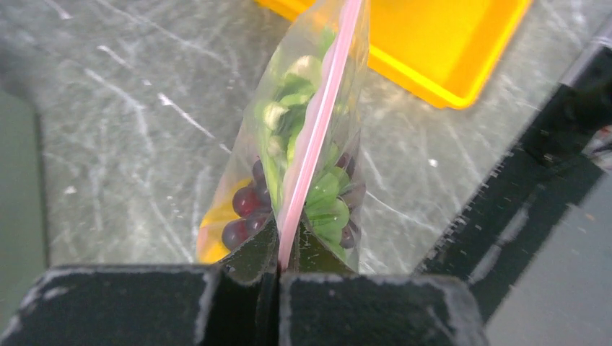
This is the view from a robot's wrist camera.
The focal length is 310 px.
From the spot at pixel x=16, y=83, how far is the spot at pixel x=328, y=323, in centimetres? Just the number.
59.2

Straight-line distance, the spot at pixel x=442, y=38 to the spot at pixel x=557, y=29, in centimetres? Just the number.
17.9

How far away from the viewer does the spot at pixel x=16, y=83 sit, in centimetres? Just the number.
43.4

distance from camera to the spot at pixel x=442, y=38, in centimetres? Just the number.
45.3

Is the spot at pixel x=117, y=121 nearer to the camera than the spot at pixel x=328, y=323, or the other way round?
spot at pixel x=328, y=323

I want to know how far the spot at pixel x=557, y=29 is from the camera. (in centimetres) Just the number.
46.2

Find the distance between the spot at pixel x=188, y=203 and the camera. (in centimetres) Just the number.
42.6

